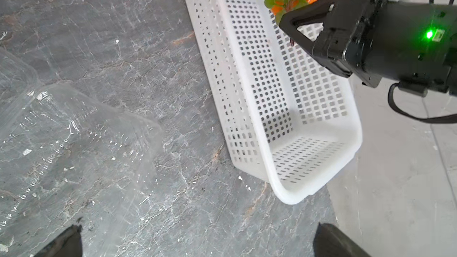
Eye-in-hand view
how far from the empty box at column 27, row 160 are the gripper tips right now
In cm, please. 20.8
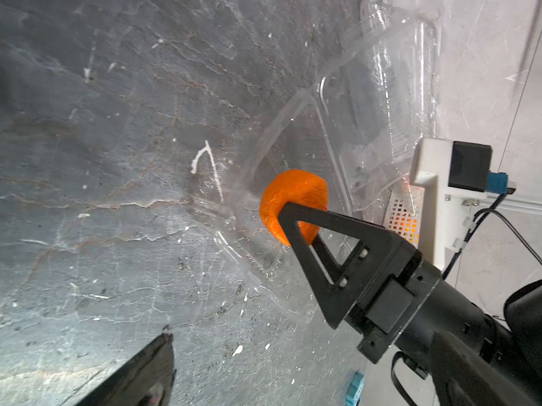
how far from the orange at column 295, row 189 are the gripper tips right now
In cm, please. 11.3
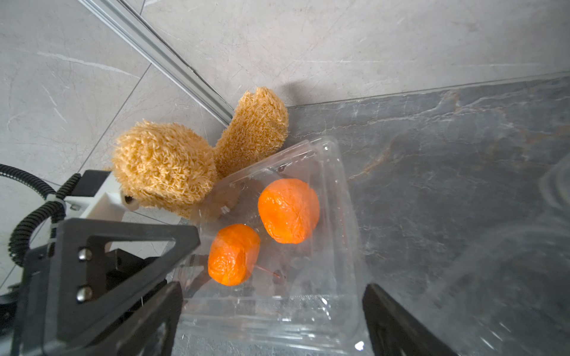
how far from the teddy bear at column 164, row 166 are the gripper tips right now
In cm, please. 11.4
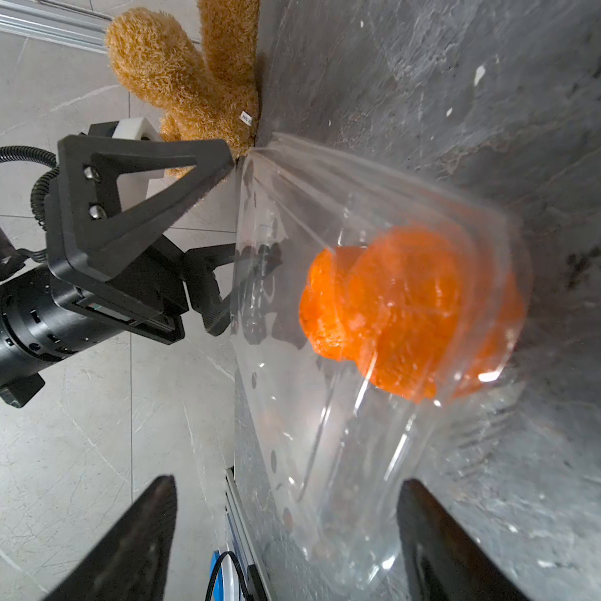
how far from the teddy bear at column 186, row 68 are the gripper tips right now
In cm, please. 35.9
